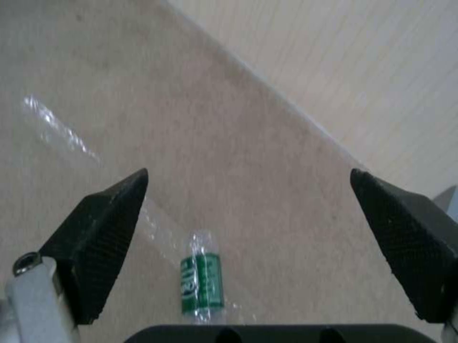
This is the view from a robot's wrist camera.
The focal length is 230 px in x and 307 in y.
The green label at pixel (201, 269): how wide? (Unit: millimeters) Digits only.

57

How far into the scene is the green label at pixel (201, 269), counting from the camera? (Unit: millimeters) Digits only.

328

